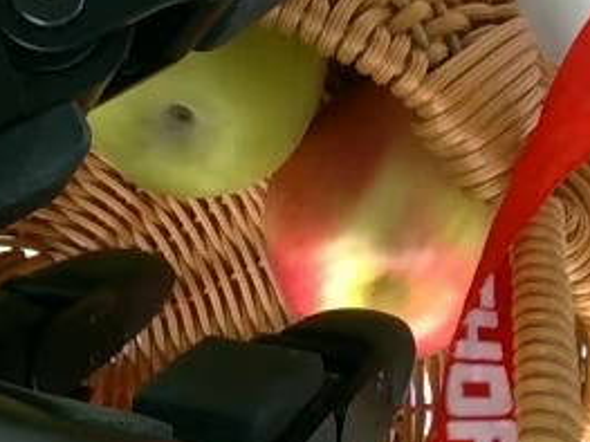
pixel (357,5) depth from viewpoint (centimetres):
14.3
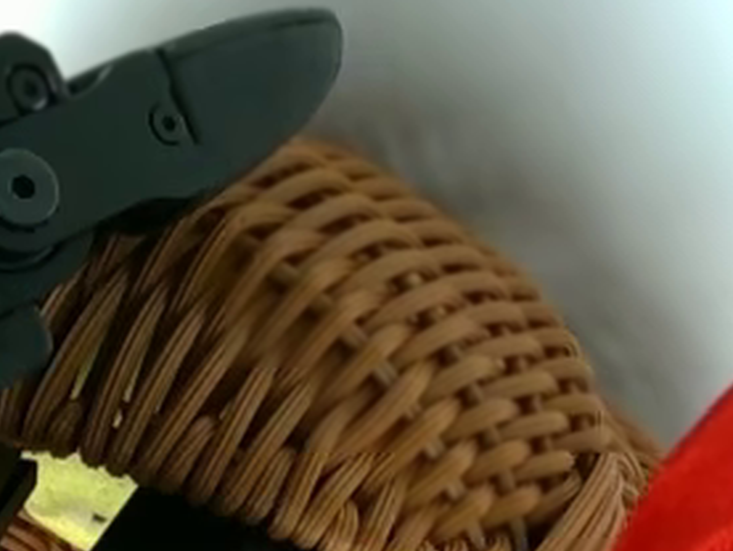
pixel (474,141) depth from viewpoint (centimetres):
20.8
